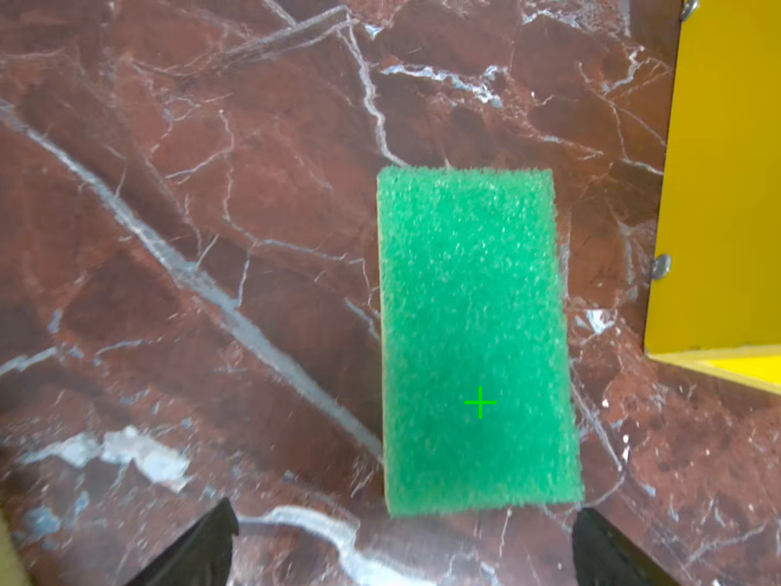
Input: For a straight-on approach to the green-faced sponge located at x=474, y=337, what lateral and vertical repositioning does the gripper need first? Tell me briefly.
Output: Shift 0.03 metres to the right and 0.03 metres up.
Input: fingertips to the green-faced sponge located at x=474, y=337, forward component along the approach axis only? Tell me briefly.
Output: 0.05 metres.
